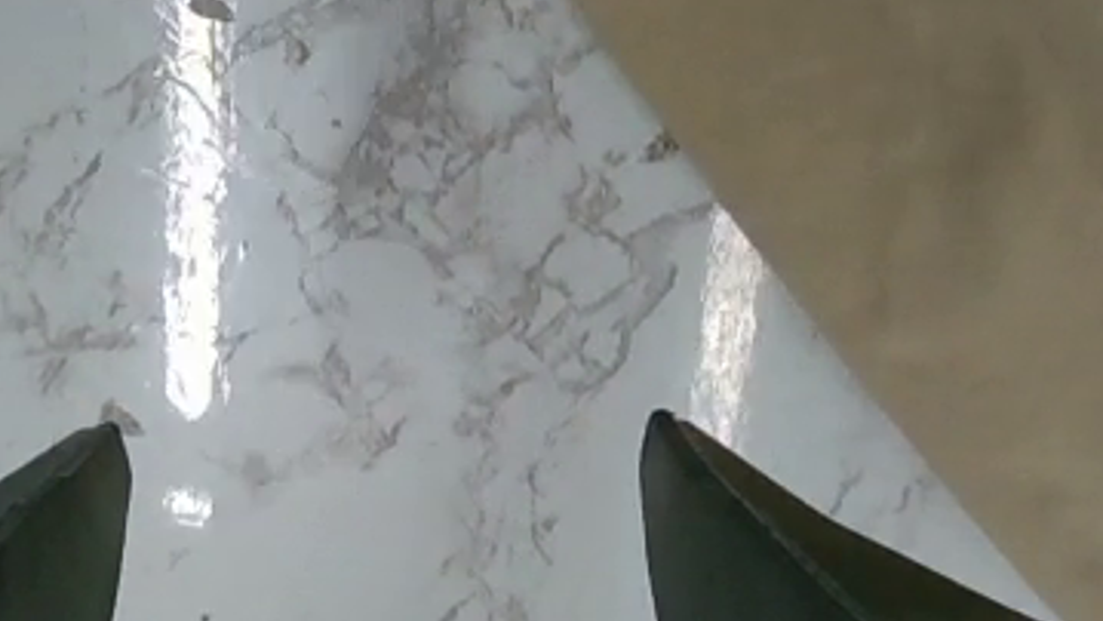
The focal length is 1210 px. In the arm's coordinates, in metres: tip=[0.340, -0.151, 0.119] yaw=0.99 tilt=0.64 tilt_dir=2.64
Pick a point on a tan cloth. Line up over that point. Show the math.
Tan cloth: pixel (990, 26)
Where the gripper would land: (411, 278)
Gap right in the image ≈ 0.104 m
Gap up in the image ≈ 0.051 m
Image right, in the arm's axes = (cos(yaw), sin(yaw)) = (cos(0.99), sin(0.99)) = (0.549, 0.836)
Image up, in the arm's axes = (-sin(yaw), cos(yaw)) = (-0.836, 0.549)
Move = gap right × image right + gap up × image up = 0.104 × (0.549, 0.836) + 0.051 × (-0.836, 0.549) = (0.014, 0.115) m
New position = tip + move = (0.340, -0.151) + (0.014, 0.115) = (0.354, -0.036) m
Length of the move = √(0.014² + 0.115²) = 0.116 m
Lined up before moving (within 0.02 m)? 0.116 ≥ 0.02, so no
